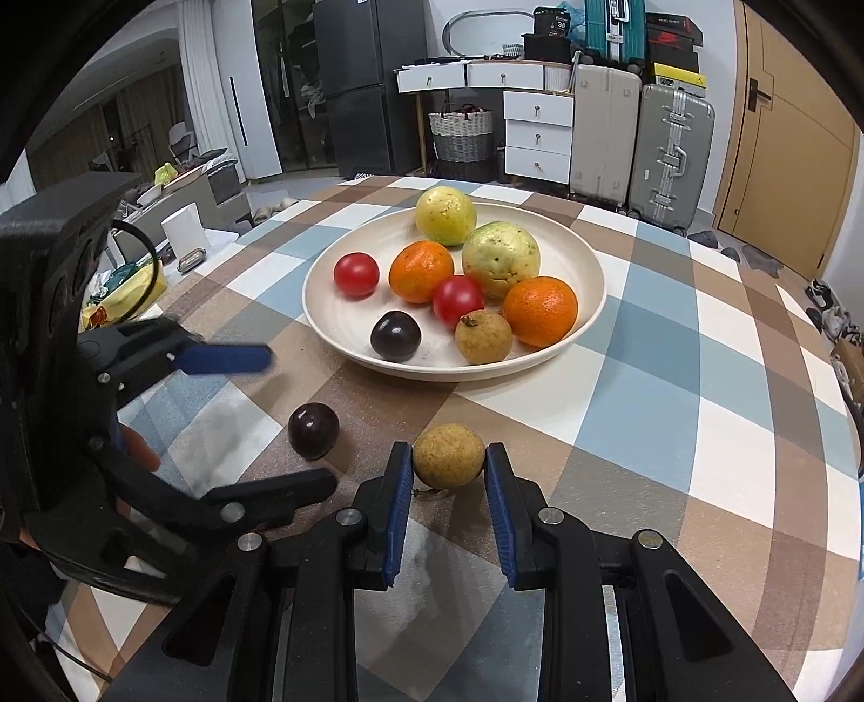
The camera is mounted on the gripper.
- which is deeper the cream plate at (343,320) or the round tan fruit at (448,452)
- The cream plate
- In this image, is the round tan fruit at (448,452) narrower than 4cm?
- Yes
